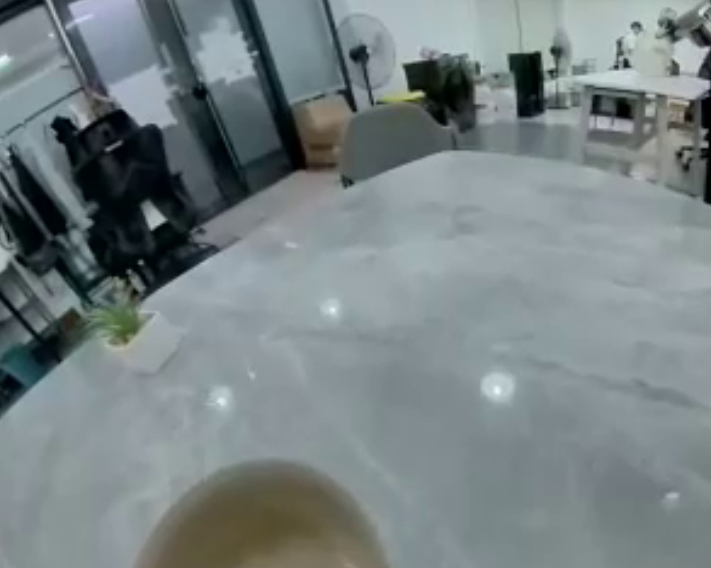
estimated depth of the spot at pixel x=479, y=112	438cm
nearer the camera, the spot at pixel x=287, y=127 or the spot at pixel x=107, y=158	The spot at pixel x=107, y=158
closer to viewer the spot at pixel x=209, y=433 vs the spot at pixel x=522, y=501	The spot at pixel x=522, y=501
